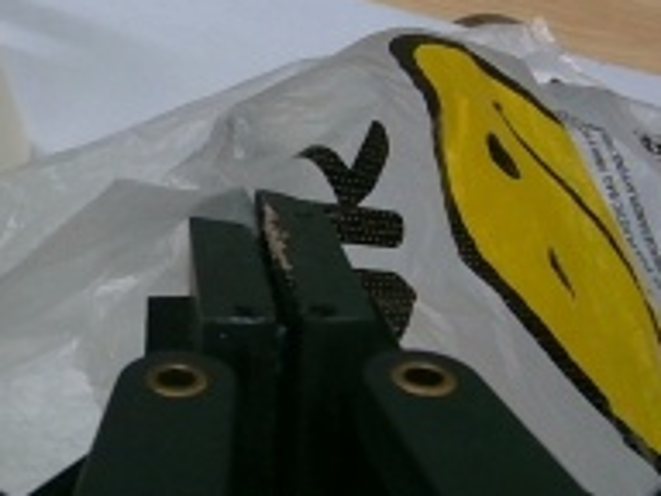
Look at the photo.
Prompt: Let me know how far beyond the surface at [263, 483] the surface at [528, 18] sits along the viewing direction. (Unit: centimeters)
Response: 32.7

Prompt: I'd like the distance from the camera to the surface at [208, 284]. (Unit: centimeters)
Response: 8.4

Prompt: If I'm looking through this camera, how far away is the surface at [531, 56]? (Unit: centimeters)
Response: 37.3

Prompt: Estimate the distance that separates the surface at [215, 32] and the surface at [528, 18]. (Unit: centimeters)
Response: 16.3

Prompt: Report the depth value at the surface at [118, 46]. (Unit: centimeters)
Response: 37.5

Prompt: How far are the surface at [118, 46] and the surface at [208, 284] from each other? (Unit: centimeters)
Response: 32.5

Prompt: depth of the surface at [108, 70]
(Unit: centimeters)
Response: 36.6

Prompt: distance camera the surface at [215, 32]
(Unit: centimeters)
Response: 38.1

